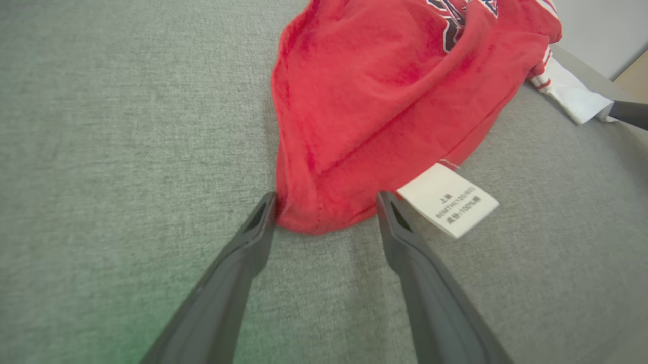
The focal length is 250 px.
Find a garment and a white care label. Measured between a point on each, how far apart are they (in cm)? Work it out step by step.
Garment: pixel (401, 72), depth ≈ 14.4 cm
White care label: pixel (448, 200), depth ≈ 9.7 cm
Difference across the image ≈ 7.0 cm
Depth difference = 14.4 − 9.7 = 4.7 cm
Straight-line distance = √(difference across the image² + depth difference²) = √(7.0² + 4.7²) = 8.4 cm
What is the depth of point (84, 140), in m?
0.091
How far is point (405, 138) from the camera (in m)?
0.131
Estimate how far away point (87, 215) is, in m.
0.079
